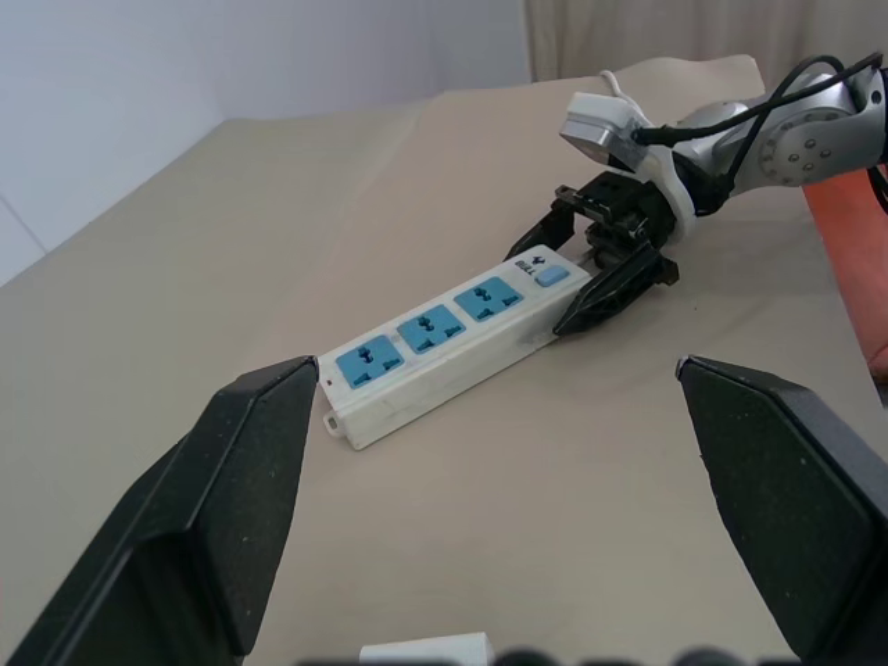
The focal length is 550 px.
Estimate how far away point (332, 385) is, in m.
0.313
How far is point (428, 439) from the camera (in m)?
0.308
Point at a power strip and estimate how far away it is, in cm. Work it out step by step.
Pixel: (398, 371)
Endpoints: (331, 407), (589, 274)
Span in the image = √((589 − 331)² + (407 − 274)²) = 290 px
Real span ≈ 17.1 cm
Distance = focal length × real span ÷ span in the image = 550 × 17.1 ÷ 290 = 32.4 cm
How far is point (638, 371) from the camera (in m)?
0.312
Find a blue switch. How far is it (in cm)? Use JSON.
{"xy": [552, 274], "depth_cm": 33.7}
